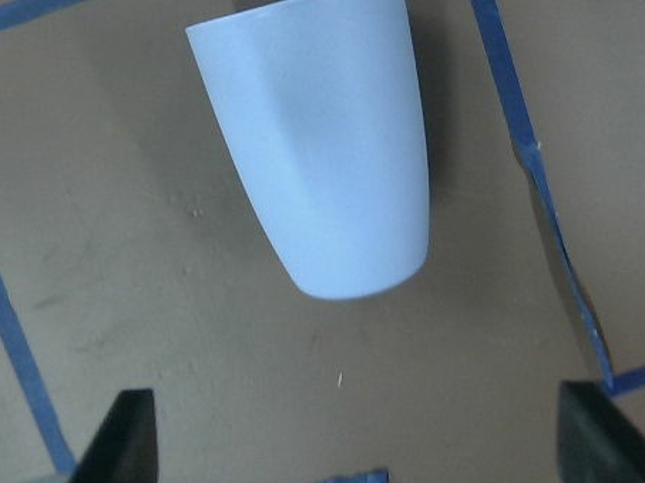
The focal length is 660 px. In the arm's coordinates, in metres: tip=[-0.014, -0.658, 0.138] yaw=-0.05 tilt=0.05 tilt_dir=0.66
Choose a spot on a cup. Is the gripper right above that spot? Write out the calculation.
Cup: at (308, 74)
Spot straight below the gripper: (330, 305)
Gap right in the picture ≈ -0.007 m
Gap up in the picture ≈ 0.083 m
Picture right, in the arm's axes = (cos(yaw), sin(yaw)) = (cos(-0.05), sin(-0.05)) = (0.999, -0.050)
Picture up, in the arm's axes = (-sin(yaw), cos(yaw)) = (0.050, 0.999)
Move = gap right · picture right + gap up · picture up = -0.007 · (0.999, -0.050) + 0.083 · (0.050, 0.999) = (-0.003, 0.083) m
Target = tip + move = (-0.014, -0.658) + (-0.003, 0.083) = (-0.017, -0.575) m
Distance to move = √((-0.003)² + 0.083²) = 0.083 m
Lined up (within 0.02 m)? 0.083 ≥ 0.02, so no
